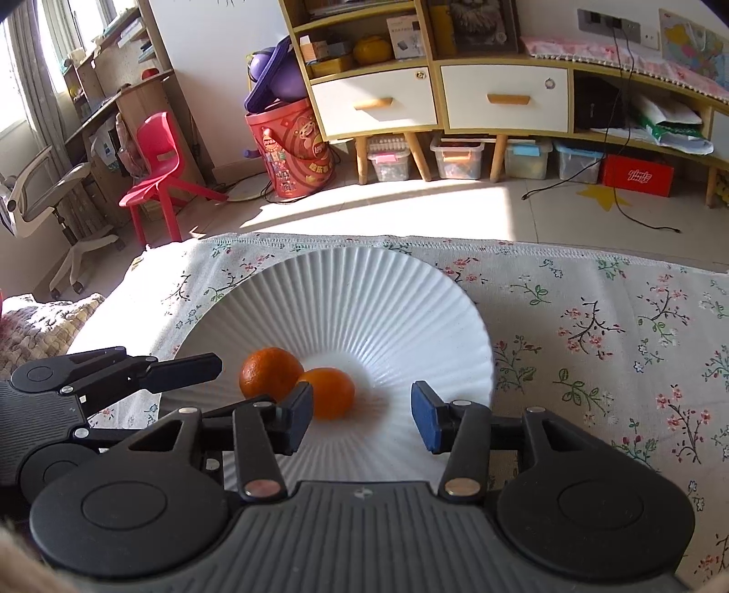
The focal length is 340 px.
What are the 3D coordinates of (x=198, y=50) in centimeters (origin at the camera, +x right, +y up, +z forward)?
(-71.6, 113.9, 103.2)

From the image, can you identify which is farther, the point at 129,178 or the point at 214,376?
the point at 129,178

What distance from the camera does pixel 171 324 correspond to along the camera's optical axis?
0.310 m

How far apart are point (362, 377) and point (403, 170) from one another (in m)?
0.999

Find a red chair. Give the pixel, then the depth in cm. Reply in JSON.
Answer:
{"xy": [155, 168], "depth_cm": 121.4}

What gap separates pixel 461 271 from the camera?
27.6cm

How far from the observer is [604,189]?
84.1 centimetres

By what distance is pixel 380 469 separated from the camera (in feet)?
0.514

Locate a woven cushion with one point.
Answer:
(41, 323)

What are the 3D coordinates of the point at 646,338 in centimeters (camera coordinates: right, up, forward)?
(21.4, -2.1, 18.8)

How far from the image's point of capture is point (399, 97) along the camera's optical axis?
836 mm

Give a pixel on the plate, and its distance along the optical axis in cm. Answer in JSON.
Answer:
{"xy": [365, 296], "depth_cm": 23.8}

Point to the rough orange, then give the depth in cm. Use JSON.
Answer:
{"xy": [269, 373], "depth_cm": 18.1}

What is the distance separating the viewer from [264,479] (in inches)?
2.31

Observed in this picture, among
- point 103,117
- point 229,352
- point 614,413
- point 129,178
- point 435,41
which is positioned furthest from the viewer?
point 129,178

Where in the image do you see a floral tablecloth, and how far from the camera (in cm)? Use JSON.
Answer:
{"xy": [592, 328], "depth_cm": 20.8}

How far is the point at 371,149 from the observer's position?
104.2 centimetres

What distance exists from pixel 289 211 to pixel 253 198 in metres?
0.255

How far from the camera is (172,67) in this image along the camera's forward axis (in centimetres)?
111.2

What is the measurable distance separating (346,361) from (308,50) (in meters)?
0.985

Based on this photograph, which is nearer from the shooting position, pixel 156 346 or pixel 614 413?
pixel 614 413

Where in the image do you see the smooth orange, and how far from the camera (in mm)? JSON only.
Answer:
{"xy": [331, 392], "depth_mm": 186}

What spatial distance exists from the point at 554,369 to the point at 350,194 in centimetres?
102.4
